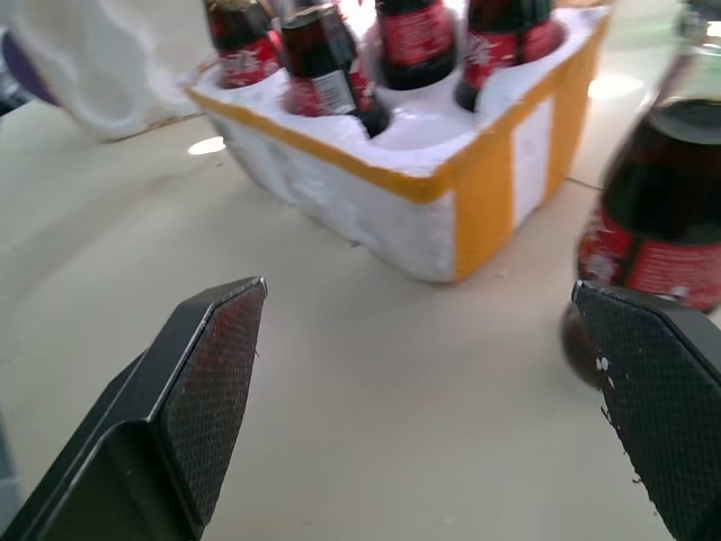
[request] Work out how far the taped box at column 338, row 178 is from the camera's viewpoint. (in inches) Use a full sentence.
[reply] The camera is separated from the taped box at column 338, row 178 by 10.0 in.
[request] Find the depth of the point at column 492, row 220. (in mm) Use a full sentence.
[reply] The z-distance from the camera to the point at column 492, row 220 is 258 mm.
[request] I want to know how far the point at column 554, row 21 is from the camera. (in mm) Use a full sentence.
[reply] The depth of the point at column 554, row 21 is 245 mm.
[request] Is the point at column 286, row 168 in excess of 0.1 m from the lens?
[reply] Yep
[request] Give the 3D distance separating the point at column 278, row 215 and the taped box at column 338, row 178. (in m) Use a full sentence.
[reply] distance from the point at column 278, row 215 to the taped box at column 338, row 178 is roughly 0.131 m
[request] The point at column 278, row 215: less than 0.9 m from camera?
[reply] Yep
